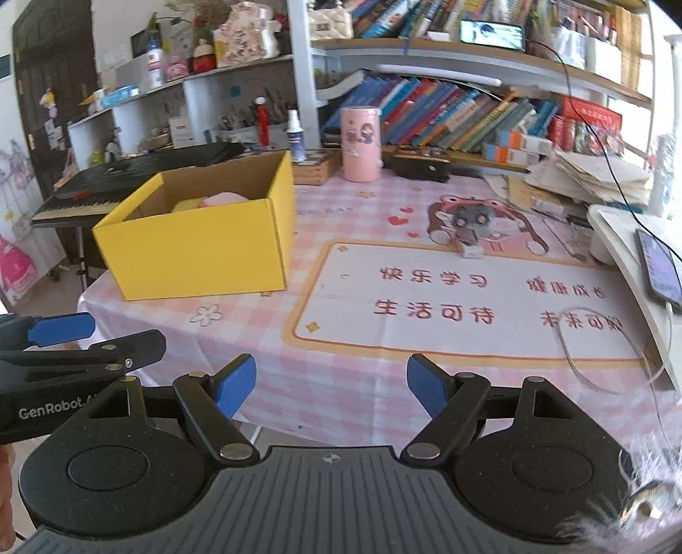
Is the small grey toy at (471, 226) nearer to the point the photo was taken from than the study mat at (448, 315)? No
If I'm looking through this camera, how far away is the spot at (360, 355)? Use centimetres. About 29 centimetres.
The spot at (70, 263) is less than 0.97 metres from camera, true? No
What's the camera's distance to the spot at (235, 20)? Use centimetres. 57 centimetres.
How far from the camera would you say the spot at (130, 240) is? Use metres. That's 0.32 metres.
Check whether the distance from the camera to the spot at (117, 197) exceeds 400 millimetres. Yes
